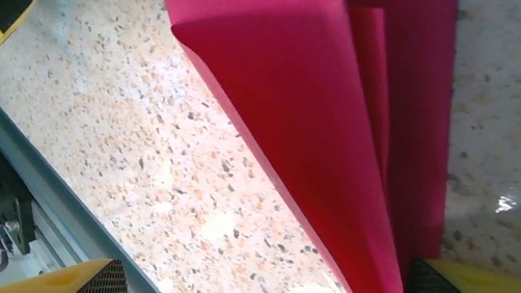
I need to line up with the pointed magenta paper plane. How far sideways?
right: 14 mm
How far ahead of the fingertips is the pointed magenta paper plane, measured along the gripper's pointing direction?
17 mm
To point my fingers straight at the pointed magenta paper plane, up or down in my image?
up
